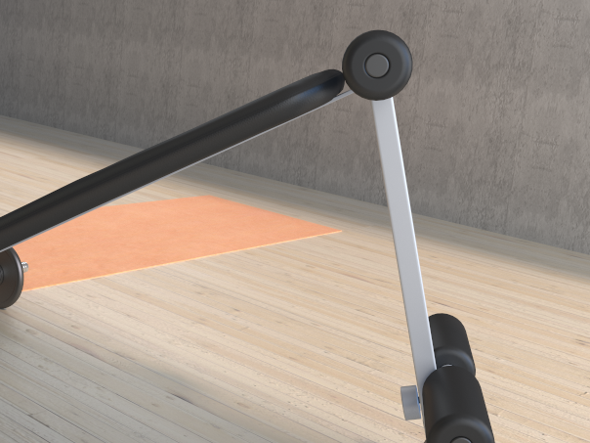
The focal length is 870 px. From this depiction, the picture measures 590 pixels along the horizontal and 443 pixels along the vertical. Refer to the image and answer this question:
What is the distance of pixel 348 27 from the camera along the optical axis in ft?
13.6

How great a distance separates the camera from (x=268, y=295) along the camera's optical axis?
2494mm

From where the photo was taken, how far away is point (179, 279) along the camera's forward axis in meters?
2.55

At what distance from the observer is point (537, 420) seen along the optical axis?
1867mm

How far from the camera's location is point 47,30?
5.49m

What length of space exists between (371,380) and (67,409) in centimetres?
69

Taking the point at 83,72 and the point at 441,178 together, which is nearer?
the point at 441,178

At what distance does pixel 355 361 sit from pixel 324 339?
0.47 feet

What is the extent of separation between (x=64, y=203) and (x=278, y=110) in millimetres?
312

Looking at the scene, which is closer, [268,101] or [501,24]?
[268,101]

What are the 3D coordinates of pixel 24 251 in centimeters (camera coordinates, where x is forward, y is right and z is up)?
(262, -83, -9)

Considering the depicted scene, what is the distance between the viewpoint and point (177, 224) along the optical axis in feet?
10.6

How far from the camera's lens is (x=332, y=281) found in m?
2.73

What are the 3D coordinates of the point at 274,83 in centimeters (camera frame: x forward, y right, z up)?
(443, -10, 71)

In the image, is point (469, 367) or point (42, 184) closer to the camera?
point (469, 367)

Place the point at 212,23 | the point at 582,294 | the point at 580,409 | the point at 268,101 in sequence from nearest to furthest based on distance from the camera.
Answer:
1. the point at 268,101
2. the point at 580,409
3. the point at 582,294
4. the point at 212,23

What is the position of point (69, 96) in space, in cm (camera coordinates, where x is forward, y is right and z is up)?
(542, -144, 80)

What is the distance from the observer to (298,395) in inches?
72.0

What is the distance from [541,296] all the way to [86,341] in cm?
155

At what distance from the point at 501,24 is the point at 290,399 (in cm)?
240

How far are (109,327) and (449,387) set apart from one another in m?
1.11

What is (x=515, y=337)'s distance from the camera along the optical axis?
7.88ft

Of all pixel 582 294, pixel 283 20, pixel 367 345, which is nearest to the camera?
pixel 367 345
